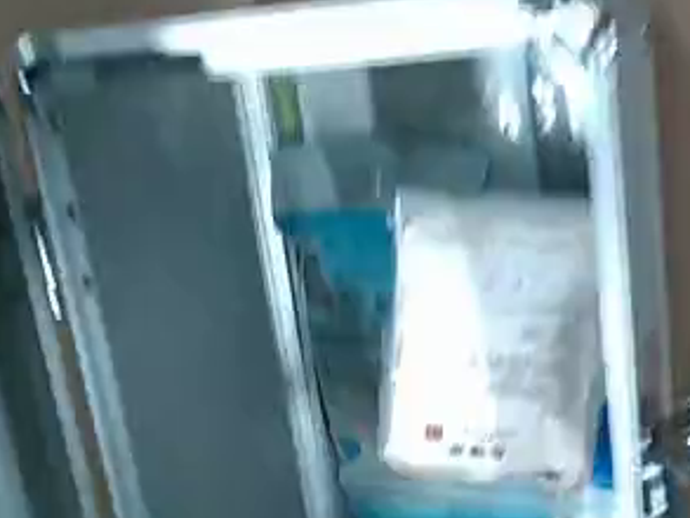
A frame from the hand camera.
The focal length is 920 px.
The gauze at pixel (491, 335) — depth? roughly 29 cm
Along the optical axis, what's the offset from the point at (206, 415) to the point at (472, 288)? roughly -5 cm
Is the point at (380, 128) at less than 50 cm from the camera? yes
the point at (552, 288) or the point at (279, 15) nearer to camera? the point at (279, 15)
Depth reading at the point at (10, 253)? roughly 28 cm
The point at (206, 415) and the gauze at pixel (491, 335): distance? roughly 11 cm
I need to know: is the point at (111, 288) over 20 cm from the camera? yes
